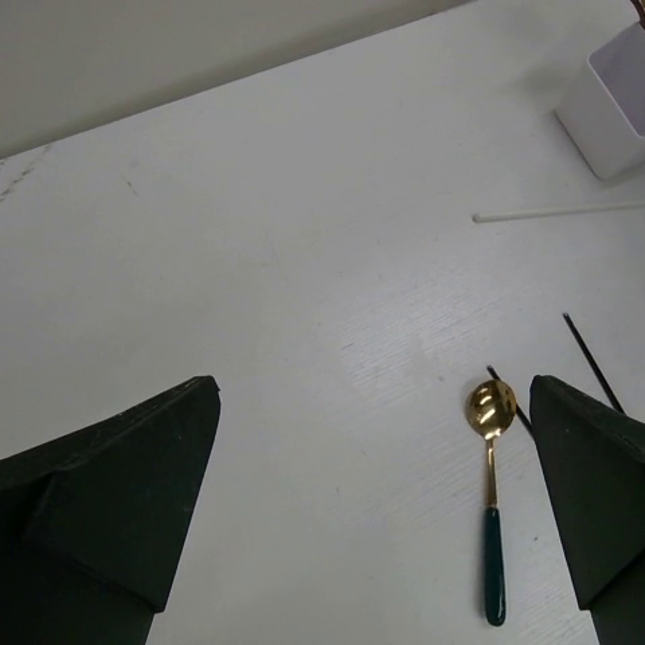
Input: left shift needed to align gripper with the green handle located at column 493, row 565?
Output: no
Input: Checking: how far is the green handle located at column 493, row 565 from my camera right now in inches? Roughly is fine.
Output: 16 in
